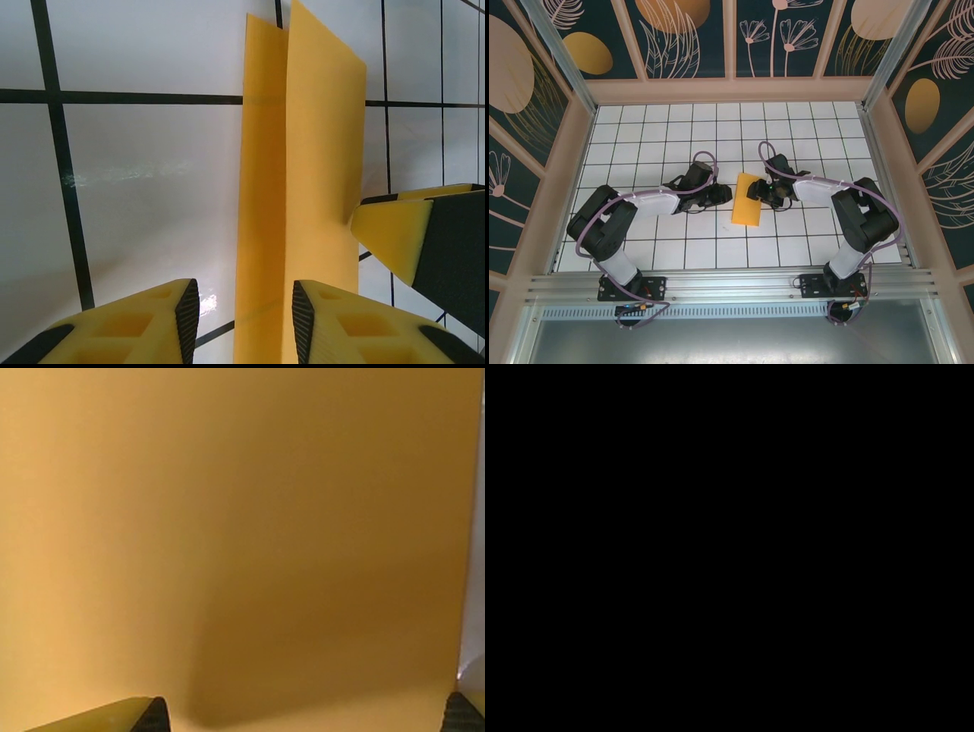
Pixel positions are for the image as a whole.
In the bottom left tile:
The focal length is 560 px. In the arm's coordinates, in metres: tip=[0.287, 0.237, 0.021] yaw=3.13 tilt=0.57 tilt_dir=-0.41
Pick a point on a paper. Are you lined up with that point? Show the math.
Paper: at (212, 425)
Where the gripper would land: (335, 693)
Error right in the image ≈ -0.024 m
Error up in the image ≈ 0.048 m
Image right, in the arm's axes = (cos(yaw), sin(yaw)) = (cos(3.13), sin(3.13)) = (-1.000, 0.012)
Image up, in the arm's axes = (-sin(yaw), cos(yaw)) = (-0.012, -1.000)
Move = error right × image right + error up × image up = -0.024 × (-1.000, 0.012) + 0.048 × (-0.012, -1.000) = (0.023, -0.048) m
Target = tip + move = (0.287, 0.237) + (0.023, -0.048) = (0.310, 0.189) m
Distance to move = √(0.023² + (-0.048)²) = 0.053 m
Lined up (within 0.02 m)? 0.053 ≥ 0.02, so no
